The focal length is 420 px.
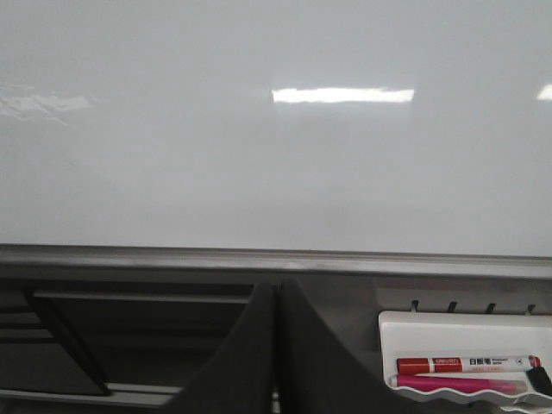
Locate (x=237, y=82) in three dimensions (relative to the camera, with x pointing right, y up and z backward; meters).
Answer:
(-0.034, 0.093, -0.342)

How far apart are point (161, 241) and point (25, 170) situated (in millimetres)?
138

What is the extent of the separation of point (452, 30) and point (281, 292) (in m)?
0.281

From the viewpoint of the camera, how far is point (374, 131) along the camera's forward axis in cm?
33.6

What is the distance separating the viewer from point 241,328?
0.287 feet

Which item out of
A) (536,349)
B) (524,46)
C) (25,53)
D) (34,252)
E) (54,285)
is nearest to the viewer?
(524,46)

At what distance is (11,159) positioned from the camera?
1.255 ft

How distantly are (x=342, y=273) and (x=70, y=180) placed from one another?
25.6 centimetres

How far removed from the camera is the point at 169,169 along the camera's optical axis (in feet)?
1.203

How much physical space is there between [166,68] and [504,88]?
0.861 feet

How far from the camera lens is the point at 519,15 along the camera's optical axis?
0.301 meters

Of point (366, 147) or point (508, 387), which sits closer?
point (366, 147)

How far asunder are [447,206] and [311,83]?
148 mm

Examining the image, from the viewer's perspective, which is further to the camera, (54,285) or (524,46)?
(54,285)

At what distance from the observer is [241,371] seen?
0.073 m

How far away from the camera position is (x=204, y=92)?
0.347m

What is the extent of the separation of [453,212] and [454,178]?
29 millimetres

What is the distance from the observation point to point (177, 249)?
1.262 ft

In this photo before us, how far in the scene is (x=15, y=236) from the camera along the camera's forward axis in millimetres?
400

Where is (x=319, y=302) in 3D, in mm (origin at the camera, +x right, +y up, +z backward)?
(44, -115, -467)

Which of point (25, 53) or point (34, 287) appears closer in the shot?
point (25, 53)

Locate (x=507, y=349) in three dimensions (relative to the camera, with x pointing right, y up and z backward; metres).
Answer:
(0.240, -0.159, -0.448)

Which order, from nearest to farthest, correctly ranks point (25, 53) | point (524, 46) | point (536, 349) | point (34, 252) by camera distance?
point (524, 46), point (25, 53), point (34, 252), point (536, 349)
